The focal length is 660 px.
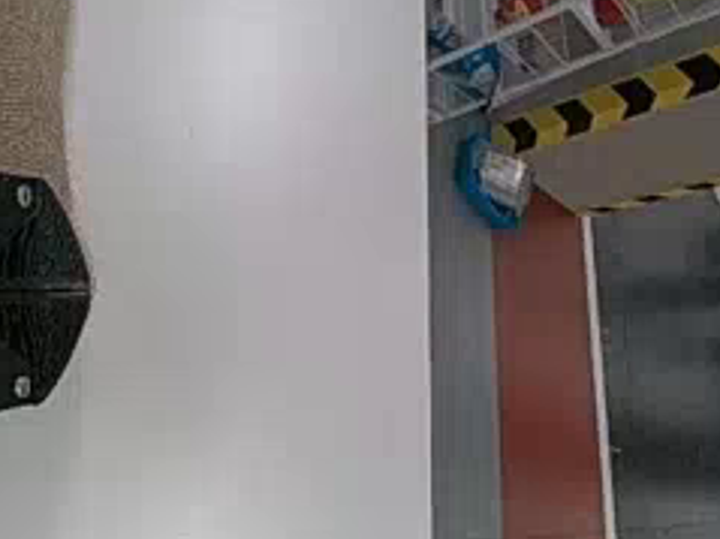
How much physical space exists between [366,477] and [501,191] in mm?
1917

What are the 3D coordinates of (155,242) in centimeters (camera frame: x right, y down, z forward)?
(-8.6, -1.1, 26.9)

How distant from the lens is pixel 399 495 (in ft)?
1.171

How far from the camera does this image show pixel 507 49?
5.374ft

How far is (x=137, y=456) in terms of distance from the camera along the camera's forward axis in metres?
0.243

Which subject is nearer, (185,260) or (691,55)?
(185,260)

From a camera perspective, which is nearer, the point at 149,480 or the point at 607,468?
the point at 149,480

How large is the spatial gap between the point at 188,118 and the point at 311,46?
0.111 meters

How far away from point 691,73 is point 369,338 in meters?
2.011

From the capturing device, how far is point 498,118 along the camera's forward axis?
2.342m

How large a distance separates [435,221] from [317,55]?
66.55 inches

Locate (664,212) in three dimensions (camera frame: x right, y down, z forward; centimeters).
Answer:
(191.2, -36.0, 429.6)

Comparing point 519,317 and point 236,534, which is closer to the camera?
point 236,534

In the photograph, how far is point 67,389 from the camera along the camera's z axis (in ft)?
0.744

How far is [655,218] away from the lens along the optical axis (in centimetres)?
410.3

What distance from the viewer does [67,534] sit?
216 mm

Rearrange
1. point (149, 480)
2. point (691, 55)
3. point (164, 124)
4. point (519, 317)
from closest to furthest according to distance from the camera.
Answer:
point (149, 480) < point (164, 124) < point (691, 55) < point (519, 317)

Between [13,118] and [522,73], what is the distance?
1.785 m

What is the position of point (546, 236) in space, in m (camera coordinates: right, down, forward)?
(0.748, -0.133, 2.715)

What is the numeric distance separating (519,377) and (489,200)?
635mm

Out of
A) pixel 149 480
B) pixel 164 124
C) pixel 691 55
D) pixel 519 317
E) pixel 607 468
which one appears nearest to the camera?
pixel 149 480

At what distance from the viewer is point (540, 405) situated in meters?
2.407

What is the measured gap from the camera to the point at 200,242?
28.7 cm
